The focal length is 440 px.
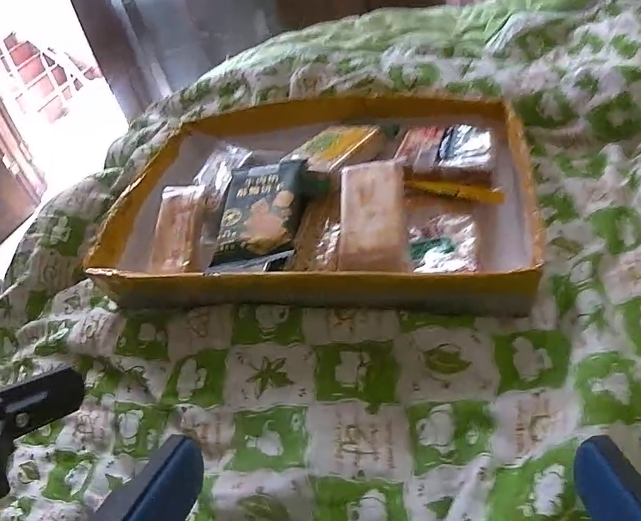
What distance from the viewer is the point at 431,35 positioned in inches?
20.45

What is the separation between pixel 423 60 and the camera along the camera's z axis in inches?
14.92

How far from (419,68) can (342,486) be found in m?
0.344

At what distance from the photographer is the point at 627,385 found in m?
0.157

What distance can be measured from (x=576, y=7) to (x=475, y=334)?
0.440m

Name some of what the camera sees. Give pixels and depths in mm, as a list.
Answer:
- brown pack (451,153): 285 mm
- beige cracker pack (370,217): 252 mm
- dark green packet (257,214): 261 mm
- orange cracker pack (178,225): 309 mm
- yellow-rimmed tray (322,286): 229 mm

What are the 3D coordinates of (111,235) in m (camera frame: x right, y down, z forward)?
(-0.159, -0.022, 0.311)

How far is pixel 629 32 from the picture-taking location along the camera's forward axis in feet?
1.052

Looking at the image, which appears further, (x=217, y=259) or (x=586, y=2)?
(x=586, y=2)

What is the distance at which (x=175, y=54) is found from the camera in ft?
3.928

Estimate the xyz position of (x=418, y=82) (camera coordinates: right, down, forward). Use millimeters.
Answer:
(81, -158, 360)

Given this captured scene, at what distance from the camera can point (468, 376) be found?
206mm

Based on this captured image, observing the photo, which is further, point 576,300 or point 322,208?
point 322,208

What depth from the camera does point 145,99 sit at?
4.327 feet

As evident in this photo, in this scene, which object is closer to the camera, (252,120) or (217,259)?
(217,259)

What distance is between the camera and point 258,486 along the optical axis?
0.190m

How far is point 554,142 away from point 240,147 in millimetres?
269

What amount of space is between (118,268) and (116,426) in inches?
4.58
